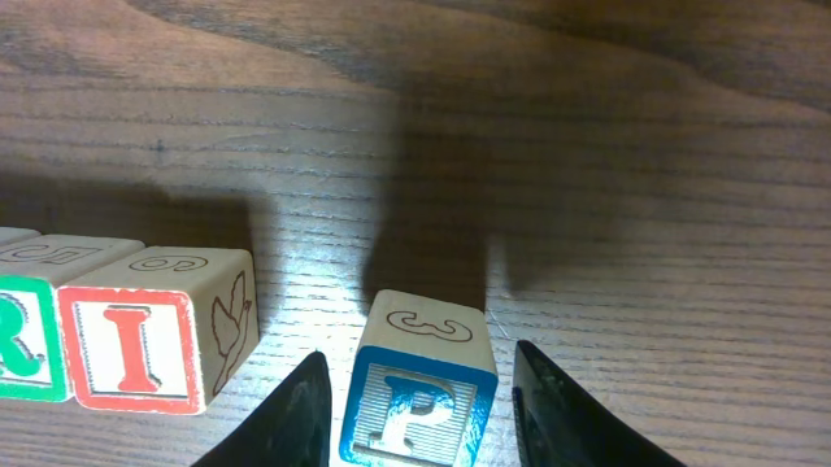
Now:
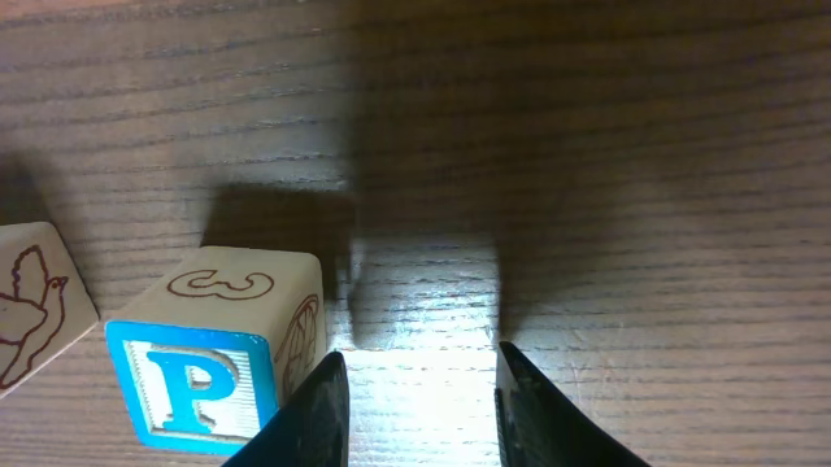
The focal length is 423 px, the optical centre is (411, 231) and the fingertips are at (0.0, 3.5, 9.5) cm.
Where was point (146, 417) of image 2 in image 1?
[354, 434]
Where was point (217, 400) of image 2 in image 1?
[426, 426]
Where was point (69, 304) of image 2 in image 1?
[249, 324]
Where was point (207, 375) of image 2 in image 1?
[428, 402]
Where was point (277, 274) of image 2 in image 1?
[467, 324]
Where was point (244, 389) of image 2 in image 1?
[455, 419]
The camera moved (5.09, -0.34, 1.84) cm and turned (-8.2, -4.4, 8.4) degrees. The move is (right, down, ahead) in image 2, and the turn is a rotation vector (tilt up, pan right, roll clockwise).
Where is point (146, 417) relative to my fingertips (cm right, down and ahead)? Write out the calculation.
Match in image 1: (354, 434)
Lens distortion: small
Corrected for the turn = (354, 434) rotated by (8.2, 4.4, -8.4) degrees = (413, 367)
Disparity in x = 413 - 146 = 267 px
Pixels from centre = 413 - 411 = 2 px
Depth = (focal length * move right - pixels from centre * move ahead) / disparity = (423 * 5.09 - 2 * 1.84) / 267 = (2153.07 - 3.68) / 267 = 2149.39 / 267 = 8.1 cm
Right of the camera = (x - centre x) * depth / focal length = (146 - 411) * 8.1 / 423 = -5.1 cm
Down from the camera = (y - centre y) * depth / focal length = (417 - 231) * 8.1 / 423 = 3.6 cm
From the fingertips = (right, down, depth) - fingertips = (-5.1, 3.6, 8.1) - (0.0, 3.5, 9.5) = (-5.1, 0.1, -1.4) cm
Is that point where the fingertips would close? no
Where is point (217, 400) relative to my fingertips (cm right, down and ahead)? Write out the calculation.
Match in image 1: (426, 426)
Lens distortion: small
Corrected for the turn = (426, 426) rotated by (8.2, 4.4, -8.4) degrees = (480, 352)
Disparity in x = 480 - 217 = 263 px
Pixels from centre = 480 - 411 = 69 px
Depth = (focal length * move right - pixels from centre * move ahead) / disparity = (423 * 5.09 - 69 * 1.84) / 263 = (2153.07 - 126.96) / 263 = 2026.11 / 263 = 7.7 cm
Right of the camera = (x - centre x) * depth / focal length = (217 - 411) * 7.7 / 423 = -3.5 cm
Down from the camera = (y - centre y) * depth / focal length = (400 - 231) * 7.7 / 423 = 3.1 cm
From the fingertips = (right, down, depth) - fingertips = (-3.5, 3.1, 7.7) - (0.0, 3.5, 9.5) = (-3.5, -0.4, -1.8) cm
Is that point where the fingertips would close? maybe
